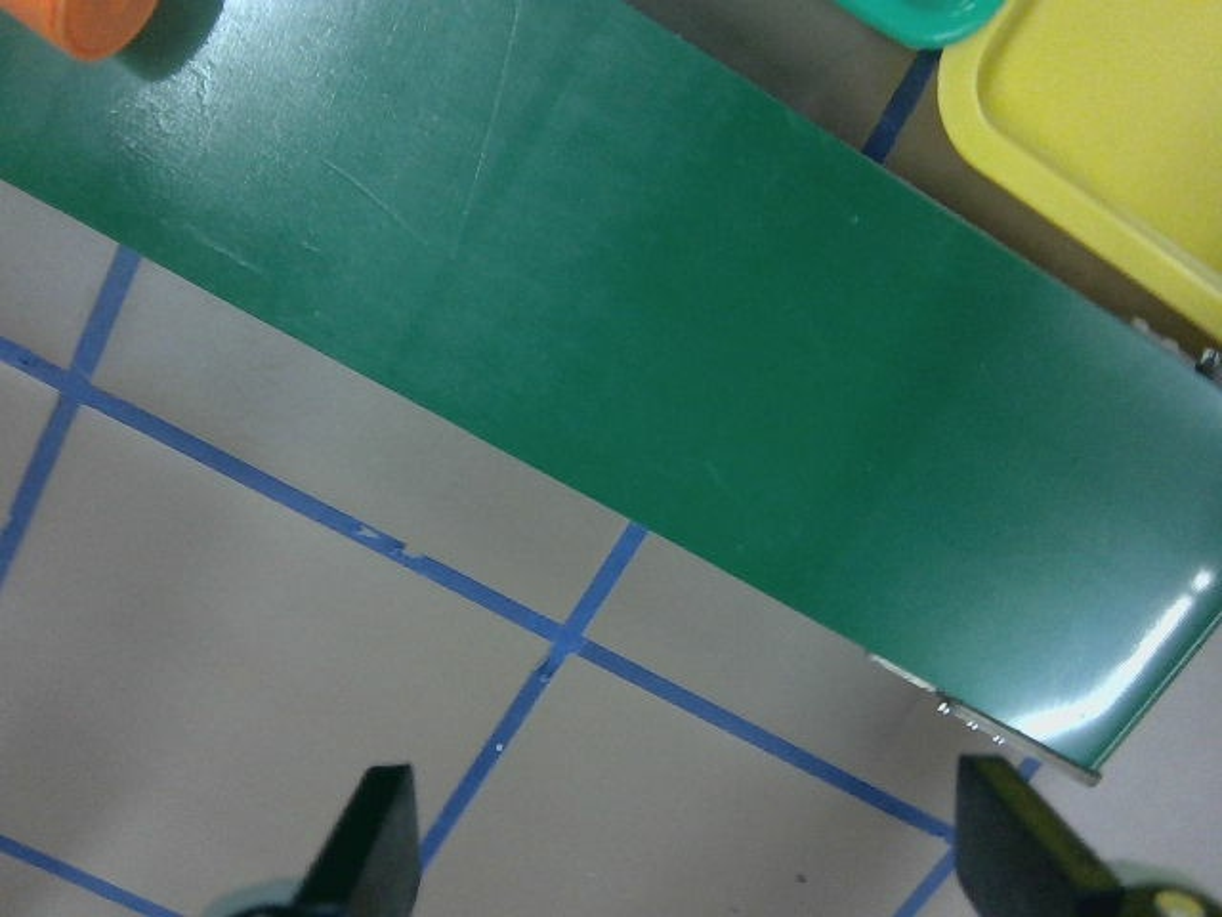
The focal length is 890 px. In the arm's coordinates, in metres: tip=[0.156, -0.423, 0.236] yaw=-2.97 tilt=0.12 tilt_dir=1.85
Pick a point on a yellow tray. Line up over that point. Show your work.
Yellow tray: at (1083, 104)
Where the gripper would land: (641, 509)
Error right in the picture ≈ 0.179 m
Error up in the picture ≈ 0.145 m
Picture right, in the arm's axes = (cos(yaw), sin(yaw)) = (cos(-2.97), sin(-2.97)) = (-0.985, -0.171)
Picture up, in the arm's axes = (-sin(yaw), cos(yaw)) = (0.171, -0.985)
Move = error right × picture right + error up × picture up = 0.179 × (-0.985, -0.171) + 0.145 × (0.171, -0.985) = (-0.152, -0.173) m
New position = tip + move = (0.156, -0.423) + (-0.152, -0.173) = (0.004, -0.596) m
Length of the move = √((-0.152)² + (-0.173)²) = 0.230 m
Lined up to begin with (within 0.02 m)? 0.230 ≥ 0.02, so no
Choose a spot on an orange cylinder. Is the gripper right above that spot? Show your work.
Orange cylinder: at (90, 29)
Where the gripper would land: (641, 509)
Error right in the picture ≈ -0.163 m
Error up in the picture ≈ 0.161 m
Picture right, in the arm's axes = (cos(yaw), sin(yaw)) = (cos(-2.97), sin(-2.97)) = (-0.985, -0.171)
Picture up, in the arm's axes = (-sin(yaw), cos(yaw)) = (0.171, -0.985)
Move = error right × picture right + error up × picture up = -0.163 × (-0.985, -0.171) + 0.161 × (0.171, -0.985) = (0.188, -0.131) m
New position = tip + move = (0.156, -0.423) + (0.188, -0.131) = (0.344, -0.554) m
Length of the move = √(0.188² + (-0.131)²) = 0.229 m
Lined up (within 0.02 m)? 0.229 ≥ 0.02, so no
